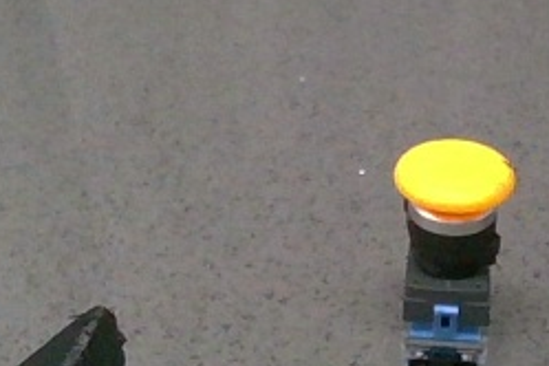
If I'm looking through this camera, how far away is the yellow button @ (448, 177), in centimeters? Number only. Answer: 28.1
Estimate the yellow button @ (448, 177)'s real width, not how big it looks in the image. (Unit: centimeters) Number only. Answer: 3.8
